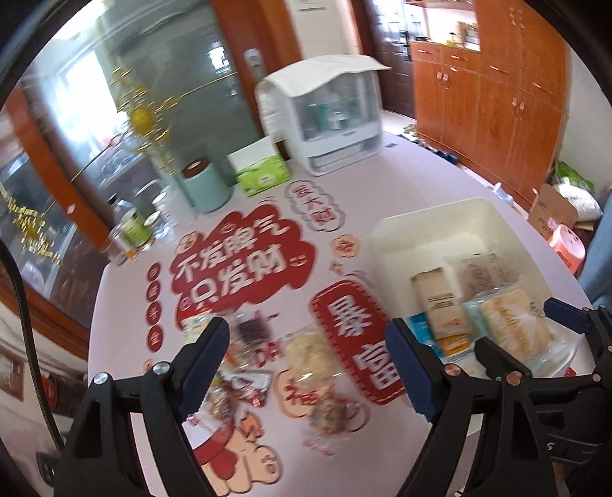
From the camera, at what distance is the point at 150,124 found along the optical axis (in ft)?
1.501

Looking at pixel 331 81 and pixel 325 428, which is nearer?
pixel 325 428

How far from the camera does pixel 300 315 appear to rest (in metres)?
0.370

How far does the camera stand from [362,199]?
0.503 metres

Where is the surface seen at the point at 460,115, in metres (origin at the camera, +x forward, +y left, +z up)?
(1.302, -1.243, 1.150)

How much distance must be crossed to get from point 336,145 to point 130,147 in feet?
1.868

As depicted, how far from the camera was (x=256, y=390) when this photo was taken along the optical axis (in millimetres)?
294

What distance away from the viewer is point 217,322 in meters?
0.104

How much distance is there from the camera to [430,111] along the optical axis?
156.9cm

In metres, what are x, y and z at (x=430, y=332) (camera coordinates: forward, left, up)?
(0.280, -0.173, -0.100)

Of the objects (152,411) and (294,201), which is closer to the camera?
(152,411)

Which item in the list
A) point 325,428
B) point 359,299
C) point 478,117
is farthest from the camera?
point 478,117

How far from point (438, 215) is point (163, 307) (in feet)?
1.871

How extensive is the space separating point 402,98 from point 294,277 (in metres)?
3.003

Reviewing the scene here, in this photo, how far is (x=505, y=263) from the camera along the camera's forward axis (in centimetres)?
29.1

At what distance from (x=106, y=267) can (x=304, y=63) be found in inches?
34.46

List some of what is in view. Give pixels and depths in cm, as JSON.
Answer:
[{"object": "loose snacks", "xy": [306, 356], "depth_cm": 29.9}, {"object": "table", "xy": [413, 168], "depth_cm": 53.5}]

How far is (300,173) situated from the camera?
62.2 cm
